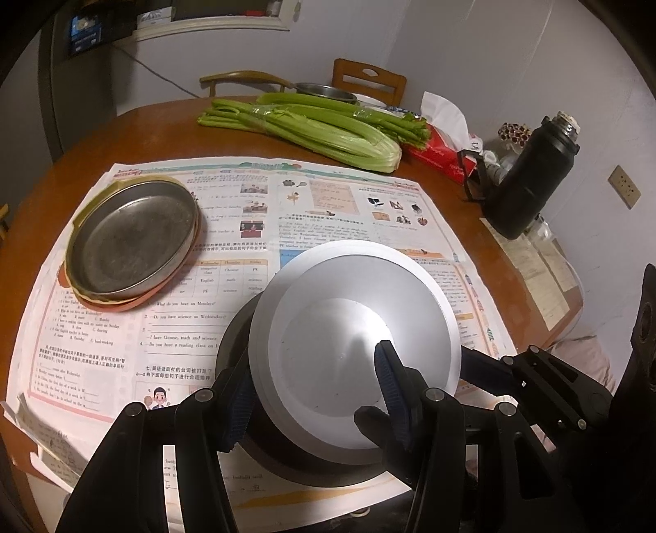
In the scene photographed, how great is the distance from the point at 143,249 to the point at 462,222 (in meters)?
0.460

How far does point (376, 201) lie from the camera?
0.346m

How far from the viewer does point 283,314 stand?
119 mm

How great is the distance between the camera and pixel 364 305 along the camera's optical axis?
15.7 cm

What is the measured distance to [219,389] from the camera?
7.9 cm

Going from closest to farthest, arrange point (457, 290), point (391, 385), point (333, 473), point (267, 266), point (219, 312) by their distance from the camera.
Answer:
point (391, 385) < point (333, 473) < point (219, 312) < point (267, 266) < point (457, 290)

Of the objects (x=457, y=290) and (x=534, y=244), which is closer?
(x=457, y=290)

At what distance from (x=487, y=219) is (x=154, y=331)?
1.846 feet

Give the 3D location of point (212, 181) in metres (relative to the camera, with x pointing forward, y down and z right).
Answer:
(0.293, -0.131, -0.146)

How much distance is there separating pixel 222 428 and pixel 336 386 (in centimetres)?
8.4

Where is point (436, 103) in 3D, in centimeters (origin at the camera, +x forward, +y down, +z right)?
(41.5, -38.8, 24.9)

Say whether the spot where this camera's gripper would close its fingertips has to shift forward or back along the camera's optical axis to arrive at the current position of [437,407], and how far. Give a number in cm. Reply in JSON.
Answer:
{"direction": "back", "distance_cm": 6.2}

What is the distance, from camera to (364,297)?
0.501 ft

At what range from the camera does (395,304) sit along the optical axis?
0.148 m

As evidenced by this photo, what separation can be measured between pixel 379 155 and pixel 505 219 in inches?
11.03

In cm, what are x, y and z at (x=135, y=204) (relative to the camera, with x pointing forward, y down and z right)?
(20.7, -8.1, -20.0)

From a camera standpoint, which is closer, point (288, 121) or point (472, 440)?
point (472, 440)

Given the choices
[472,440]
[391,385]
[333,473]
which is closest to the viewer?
[472,440]

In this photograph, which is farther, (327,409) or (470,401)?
(470,401)

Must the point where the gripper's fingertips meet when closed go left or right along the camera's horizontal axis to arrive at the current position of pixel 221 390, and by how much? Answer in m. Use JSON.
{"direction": "left", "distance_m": 0.036}

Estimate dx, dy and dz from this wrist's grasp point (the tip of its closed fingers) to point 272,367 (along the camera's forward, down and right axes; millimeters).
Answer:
(-31, 1, -21)

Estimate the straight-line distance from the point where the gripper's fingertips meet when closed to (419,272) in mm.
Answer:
66

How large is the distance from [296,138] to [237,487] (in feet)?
1.514

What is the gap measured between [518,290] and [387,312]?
1.078 ft

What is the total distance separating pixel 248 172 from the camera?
1.039 ft

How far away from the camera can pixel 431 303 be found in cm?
13.2

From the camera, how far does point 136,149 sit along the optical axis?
1.030 feet
